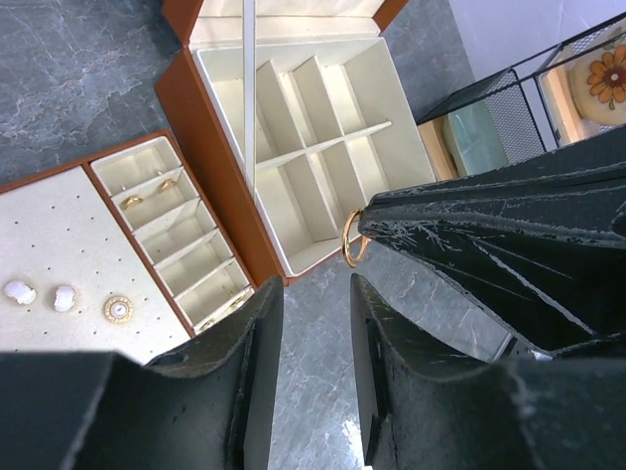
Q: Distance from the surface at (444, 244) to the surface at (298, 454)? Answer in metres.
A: roughly 0.274 m
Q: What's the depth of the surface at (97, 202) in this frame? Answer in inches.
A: roughly 9.3 in
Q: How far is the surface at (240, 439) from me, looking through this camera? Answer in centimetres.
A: roughly 7.2 cm
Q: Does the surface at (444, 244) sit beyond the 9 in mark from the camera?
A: nope
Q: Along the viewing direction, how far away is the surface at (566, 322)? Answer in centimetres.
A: roughly 11.8 cm
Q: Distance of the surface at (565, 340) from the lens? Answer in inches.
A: roughly 4.8 in
